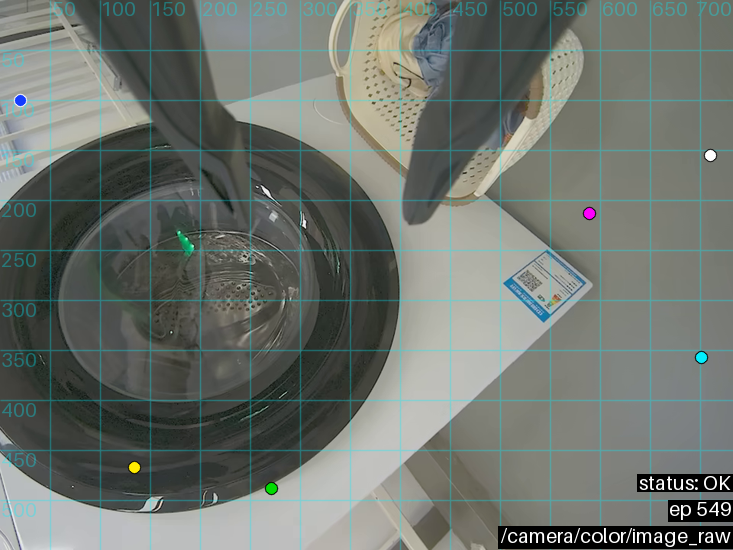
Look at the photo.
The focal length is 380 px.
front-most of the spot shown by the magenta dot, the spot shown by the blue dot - The spot shown by the magenta dot
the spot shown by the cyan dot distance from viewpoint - 49.8 cm
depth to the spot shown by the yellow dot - 29.6 cm
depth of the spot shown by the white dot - 40.3 cm
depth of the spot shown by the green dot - 32.3 cm
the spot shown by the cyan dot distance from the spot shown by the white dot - 25.0 cm
